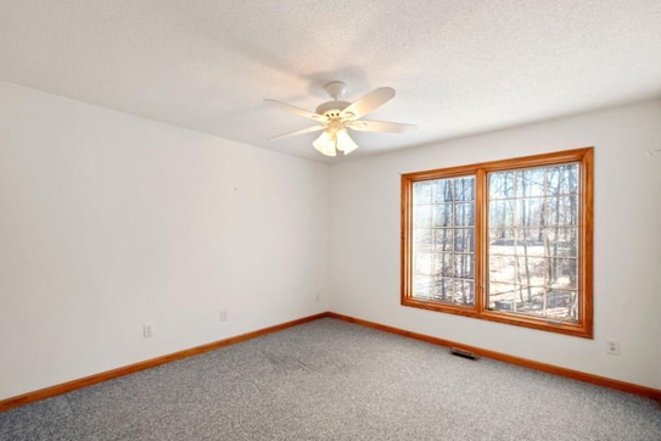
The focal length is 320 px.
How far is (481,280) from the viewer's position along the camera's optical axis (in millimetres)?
3694

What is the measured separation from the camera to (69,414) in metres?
2.13

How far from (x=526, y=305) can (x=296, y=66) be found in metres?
3.22

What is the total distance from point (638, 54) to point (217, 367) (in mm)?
3923

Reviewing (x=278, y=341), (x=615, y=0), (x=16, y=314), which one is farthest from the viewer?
(x=278, y=341)

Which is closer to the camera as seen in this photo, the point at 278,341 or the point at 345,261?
the point at 278,341

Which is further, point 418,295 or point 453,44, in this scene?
point 418,295

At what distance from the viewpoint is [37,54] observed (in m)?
1.91

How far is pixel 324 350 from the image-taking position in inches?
141

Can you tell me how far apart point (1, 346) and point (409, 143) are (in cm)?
423

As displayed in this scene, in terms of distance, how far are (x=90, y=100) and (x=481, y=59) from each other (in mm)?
2982

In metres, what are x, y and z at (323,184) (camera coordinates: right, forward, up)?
(-0.13, 5.02, 0.55)

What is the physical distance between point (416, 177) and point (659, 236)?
2219mm

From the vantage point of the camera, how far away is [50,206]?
2.42 metres

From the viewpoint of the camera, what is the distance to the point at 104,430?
1.98 meters

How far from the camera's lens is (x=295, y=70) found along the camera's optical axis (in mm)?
2163

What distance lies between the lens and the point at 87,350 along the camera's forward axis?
258 cm

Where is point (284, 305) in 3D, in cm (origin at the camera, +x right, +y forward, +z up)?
(-66, 440, -118)

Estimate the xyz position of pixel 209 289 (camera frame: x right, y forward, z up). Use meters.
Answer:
(-1.37, 3.54, -0.78)

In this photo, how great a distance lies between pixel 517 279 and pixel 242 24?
3.45m

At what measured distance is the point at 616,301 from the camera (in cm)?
294

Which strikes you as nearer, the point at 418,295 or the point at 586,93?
the point at 586,93

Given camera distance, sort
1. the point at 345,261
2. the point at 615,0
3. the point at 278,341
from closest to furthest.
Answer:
the point at 615,0 < the point at 278,341 < the point at 345,261
